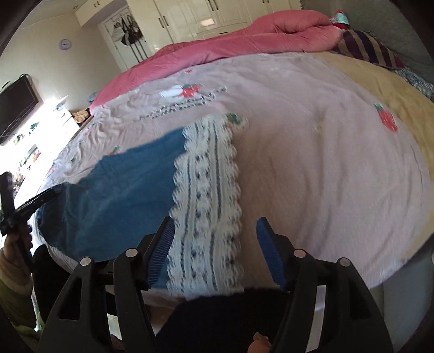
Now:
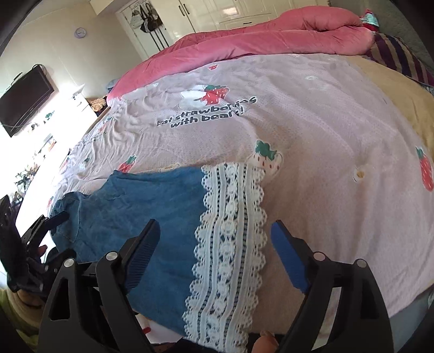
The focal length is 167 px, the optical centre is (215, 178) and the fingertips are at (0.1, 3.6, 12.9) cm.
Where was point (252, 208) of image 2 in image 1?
[222, 145]
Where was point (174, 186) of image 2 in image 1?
[156, 149]
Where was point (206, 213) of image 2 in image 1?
[180, 159]
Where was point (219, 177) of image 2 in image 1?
[196, 126]
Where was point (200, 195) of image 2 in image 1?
[179, 148]
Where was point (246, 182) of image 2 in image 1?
[217, 126]
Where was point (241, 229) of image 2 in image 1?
[214, 165]
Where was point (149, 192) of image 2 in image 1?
[134, 161]
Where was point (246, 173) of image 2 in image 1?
[217, 119]
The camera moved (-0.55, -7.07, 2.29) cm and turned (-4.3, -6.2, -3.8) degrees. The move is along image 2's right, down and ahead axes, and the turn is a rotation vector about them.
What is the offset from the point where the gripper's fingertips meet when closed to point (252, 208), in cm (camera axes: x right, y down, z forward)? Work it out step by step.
Same point in image 1: (222, 145)
Lens distortion: small
Corrected for the turn = (222, 145) rotated by (4.3, 6.2, 3.8) degrees = (243, 132)
Disparity in y = 132 - 208 = -76 px
Pixels from centre = 132 - 178 = -46 px
Depth = (focal length * move down - pixels from centre * move ahead) / disparity = (167 * (-7.07) - (-46) * 2.29) / (-76) = (-1180.69 - (-105.34)) / (-76) = -1075.35 / (-76) = 14.1 cm
Right of the camera = (x - centre x) * depth / focal length = (252 - 215) * 14.1 / 167 = 3.1 cm
Down from the camera = (y - centre y) * depth / focal length = (208 - 178) * 14.1 / 167 = 2.5 cm
From the fingertips = (right, down, depth) - fingertips = (3.1, 2.5, 14.1) - (0.1, 3.6, 12.9) = (3.0, -1.1, 1.2) cm
Between the fingers? maybe
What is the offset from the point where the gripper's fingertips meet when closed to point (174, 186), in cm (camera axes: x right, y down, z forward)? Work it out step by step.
Same point in image 1: (156, 149)
Lens distortion: small
Corrected for the turn = (156, 149) rotated by (4.3, 6.2, 3.8) degrees = (177, 134)
Disparity in y = 134 - 186 = -52 px
Pixels from centre = 134 - 178 = -44 px
Depth = (focal length * move down - pixels from centre * move ahead) / disparity = (167 * (-7.07) - (-44) * 2.29) / (-52) = (-1180.69 - (-100.76)) / (-52) = -1079.93 / (-52) = 20.8 cm
Right of the camera: about -5.3 cm
Down from the camera: about 1.0 cm
From the fingertips = (right, down, depth) - fingertips = (-5.3, 1.0, 20.8) - (0.1, 3.6, 12.9) = (-5.4, -2.6, 7.9) cm
Between the fingers? no
